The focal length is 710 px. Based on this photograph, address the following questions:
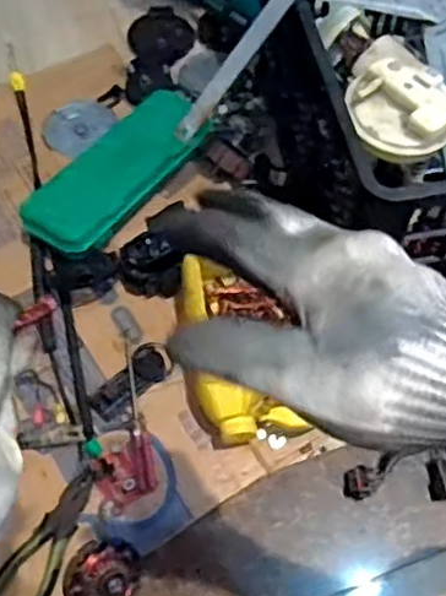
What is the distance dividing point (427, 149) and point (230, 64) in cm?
25.3

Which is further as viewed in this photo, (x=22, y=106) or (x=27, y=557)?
(x=22, y=106)

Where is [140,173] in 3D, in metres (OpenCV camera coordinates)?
(-0.102, -0.156, 0.931)

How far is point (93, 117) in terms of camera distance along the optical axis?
1.067 metres

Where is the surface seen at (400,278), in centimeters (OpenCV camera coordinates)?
(6.7, -0.7, 26.1)

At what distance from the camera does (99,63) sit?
3.667 feet

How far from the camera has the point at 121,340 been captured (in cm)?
87.4

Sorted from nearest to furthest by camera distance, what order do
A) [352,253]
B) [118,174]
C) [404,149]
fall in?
[352,253] < [404,149] < [118,174]

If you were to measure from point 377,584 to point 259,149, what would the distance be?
0.609 meters

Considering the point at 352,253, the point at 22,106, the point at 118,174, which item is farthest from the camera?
the point at 22,106

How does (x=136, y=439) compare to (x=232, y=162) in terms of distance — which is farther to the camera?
(x=232, y=162)

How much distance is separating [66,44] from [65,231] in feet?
1.377

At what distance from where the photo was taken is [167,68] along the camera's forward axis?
3.532 feet

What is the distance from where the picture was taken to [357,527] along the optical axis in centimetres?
77.5

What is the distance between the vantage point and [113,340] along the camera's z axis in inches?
34.48

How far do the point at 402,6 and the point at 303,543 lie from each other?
0.597 metres

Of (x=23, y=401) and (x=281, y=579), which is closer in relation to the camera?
(x=281, y=579)

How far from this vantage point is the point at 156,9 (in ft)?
3.879

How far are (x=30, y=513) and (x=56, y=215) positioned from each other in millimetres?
353

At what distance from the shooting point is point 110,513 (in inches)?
30.59

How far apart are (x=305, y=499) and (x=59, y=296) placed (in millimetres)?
391

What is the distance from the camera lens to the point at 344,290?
260 millimetres

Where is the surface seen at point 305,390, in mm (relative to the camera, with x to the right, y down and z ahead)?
(31, 34, 260)
